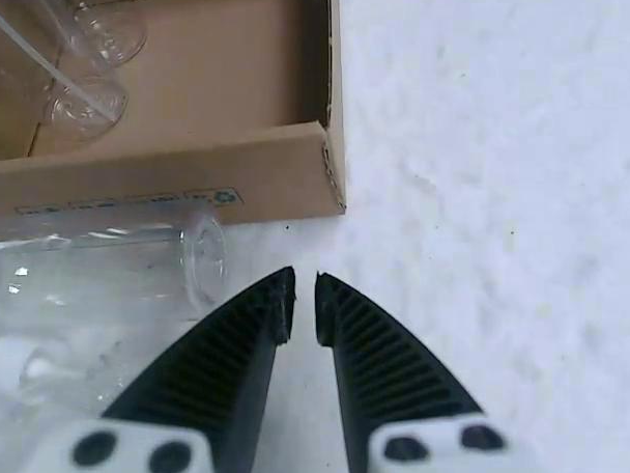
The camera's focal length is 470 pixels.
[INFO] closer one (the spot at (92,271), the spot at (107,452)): the spot at (107,452)
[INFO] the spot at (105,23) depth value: 26 centimeters
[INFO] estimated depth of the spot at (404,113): 20 centimeters
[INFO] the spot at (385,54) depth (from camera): 22 centimeters
